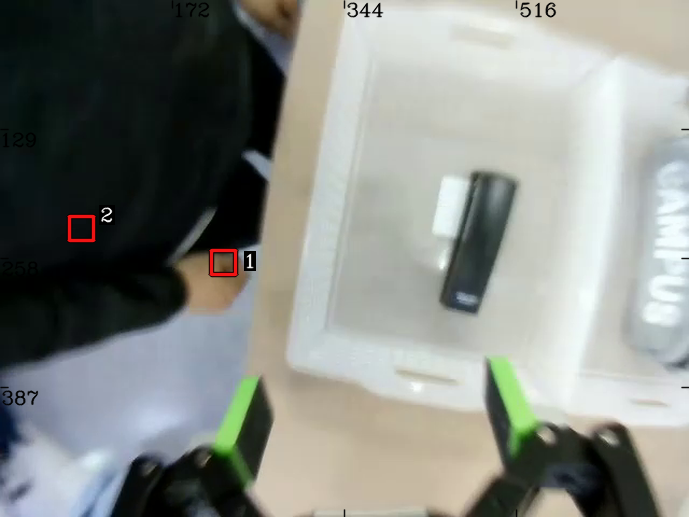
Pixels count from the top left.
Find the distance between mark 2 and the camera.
About 26.6 centimeters
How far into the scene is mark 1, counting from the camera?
About 47.8 centimeters
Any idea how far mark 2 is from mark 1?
About 22.3 centimeters
